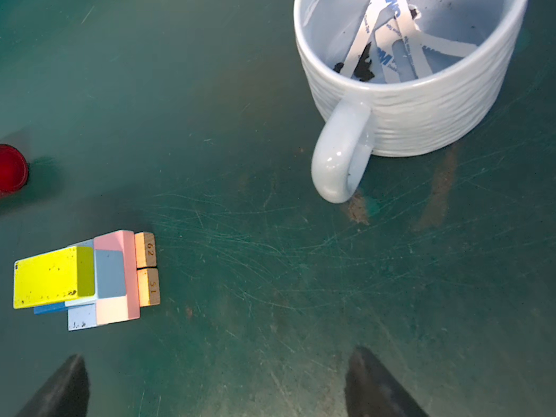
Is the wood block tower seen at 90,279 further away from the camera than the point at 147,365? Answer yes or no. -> no
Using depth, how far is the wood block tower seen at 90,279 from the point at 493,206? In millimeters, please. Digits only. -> 236
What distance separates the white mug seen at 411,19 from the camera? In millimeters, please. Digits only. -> 224
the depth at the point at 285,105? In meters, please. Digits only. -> 0.261
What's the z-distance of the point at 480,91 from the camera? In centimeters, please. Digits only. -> 17.9
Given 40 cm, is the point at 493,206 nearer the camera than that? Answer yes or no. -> yes
